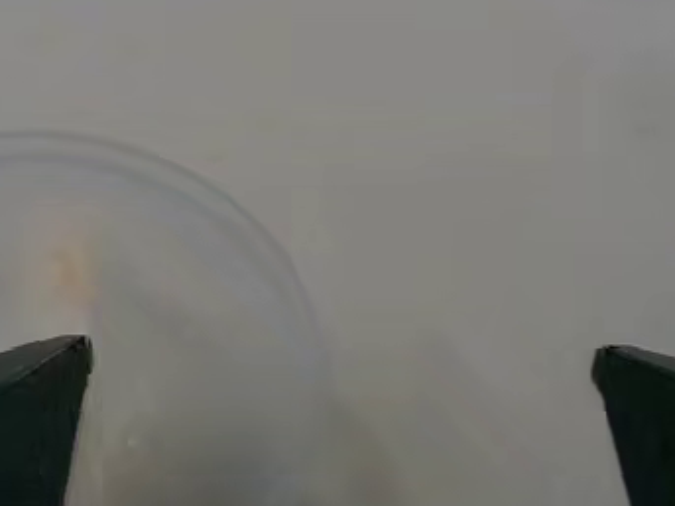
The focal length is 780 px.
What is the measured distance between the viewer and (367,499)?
0.408 ft

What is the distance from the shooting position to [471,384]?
0.464 feet

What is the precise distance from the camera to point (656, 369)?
90 mm

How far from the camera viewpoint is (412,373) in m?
0.14

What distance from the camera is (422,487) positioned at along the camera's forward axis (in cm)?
12.8
